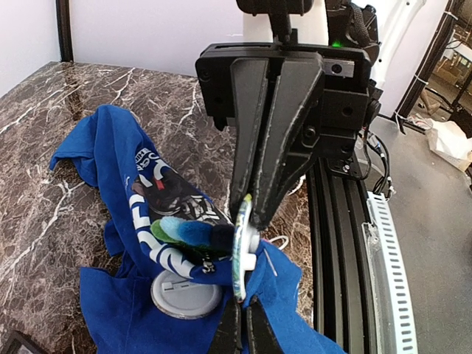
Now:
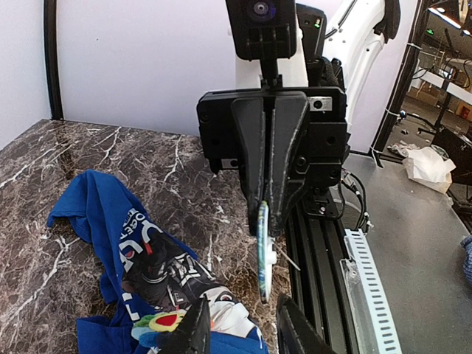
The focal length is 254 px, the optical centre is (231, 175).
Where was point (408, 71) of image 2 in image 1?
[443, 39]
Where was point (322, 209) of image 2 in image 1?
[346, 167]
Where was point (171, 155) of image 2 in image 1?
[188, 98]
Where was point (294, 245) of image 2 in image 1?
[315, 203]
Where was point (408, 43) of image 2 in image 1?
[446, 11]
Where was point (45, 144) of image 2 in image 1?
[52, 85]
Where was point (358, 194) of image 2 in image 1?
[382, 156]
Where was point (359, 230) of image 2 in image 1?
[381, 194]
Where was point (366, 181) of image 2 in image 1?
[389, 146]
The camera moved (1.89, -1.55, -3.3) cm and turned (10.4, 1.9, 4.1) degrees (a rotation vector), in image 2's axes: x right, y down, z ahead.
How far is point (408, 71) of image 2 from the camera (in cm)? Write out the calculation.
Same point in image 1: (443, 39)
Lens distortion: too large to triangulate
Estimated depth ≈ 51.8 cm
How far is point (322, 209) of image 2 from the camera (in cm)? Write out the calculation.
Same point in image 1: (346, 167)
Lens distortion: too large to triangulate
Estimated depth ≈ 44.9 cm
